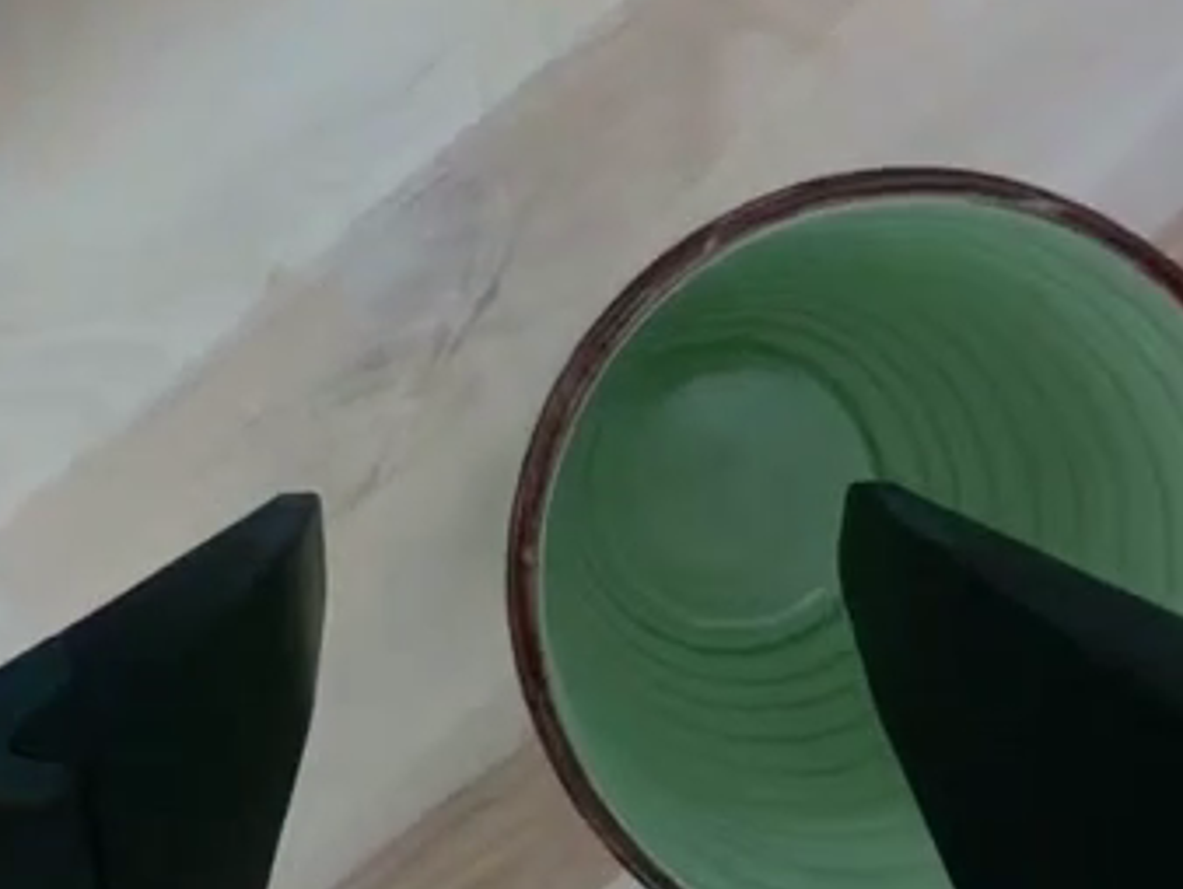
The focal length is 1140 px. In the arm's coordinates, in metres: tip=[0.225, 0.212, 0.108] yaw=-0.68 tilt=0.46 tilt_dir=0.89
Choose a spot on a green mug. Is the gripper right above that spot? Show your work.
Green mug: at (1111, 453)
Spot straight below the gripper: (569, 531)
Error right in the image: about 0.071 m
Error up in the image: about 0.008 m
Image right, in the arm's axes = (cos(yaw), sin(yaw)) = (cos(-0.68), sin(-0.68)) = (0.778, -0.629)
Image up, in the arm's axes = (-sin(yaw), cos(yaw)) = (0.629, 0.778)
Move = error right * image right + error up * image up = 0.071 * (0.778, -0.629) + 0.008 * (0.629, 0.778) = (0.060, -0.038) m
Target = tip + move = (0.225, 0.212) + (0.060, -0.038) = (0.285, 0.174) m
Length of the move = sqrt(0.060^2 + (-0.038)^2) = 0.071 m
Lined up (within 0.02 m)? 0.071 >= 0.02, so no
